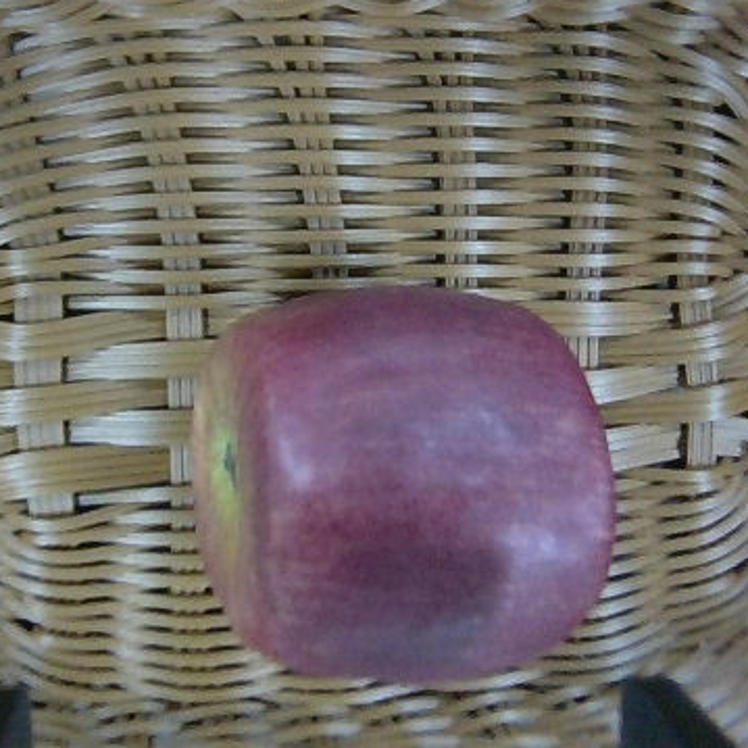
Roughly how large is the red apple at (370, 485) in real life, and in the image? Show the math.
Physical size ≈ 8.1 cm
Endpoints: (194, 485), (613, 485)
Size in the image = 613 − 194 = 419 px
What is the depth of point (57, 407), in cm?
22.1
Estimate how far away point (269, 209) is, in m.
0.218
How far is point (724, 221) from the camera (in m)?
0.235
